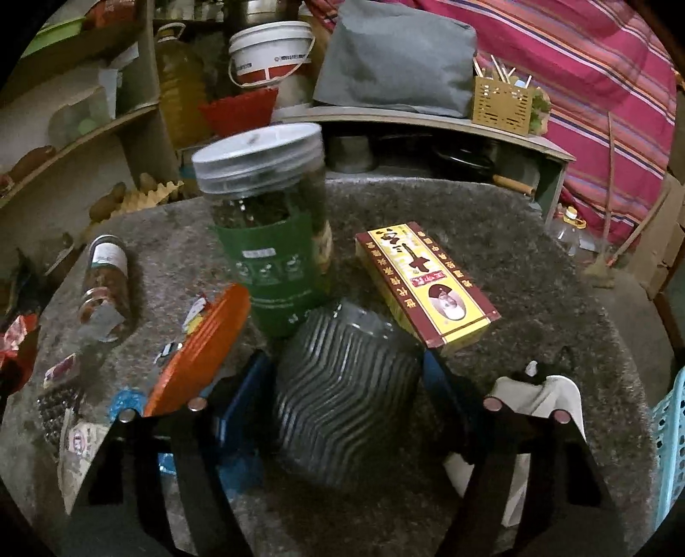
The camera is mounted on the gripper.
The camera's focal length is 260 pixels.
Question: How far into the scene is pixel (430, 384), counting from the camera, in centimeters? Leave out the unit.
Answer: 9.6

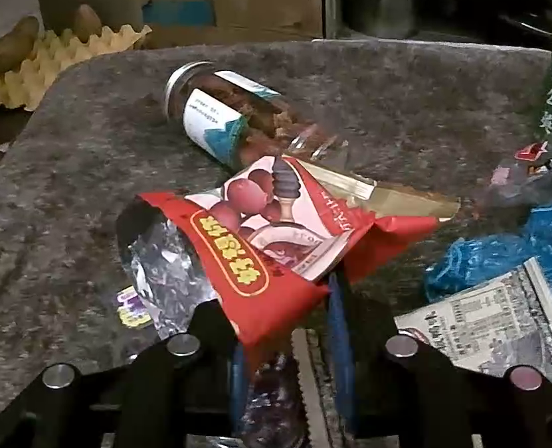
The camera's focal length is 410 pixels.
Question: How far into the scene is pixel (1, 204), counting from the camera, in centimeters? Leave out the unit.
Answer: 25.3

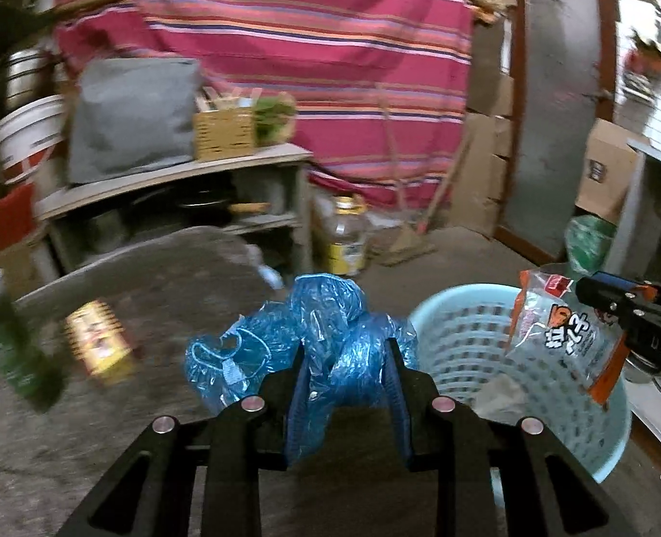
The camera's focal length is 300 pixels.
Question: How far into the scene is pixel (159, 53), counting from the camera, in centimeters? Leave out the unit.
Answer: 69.1

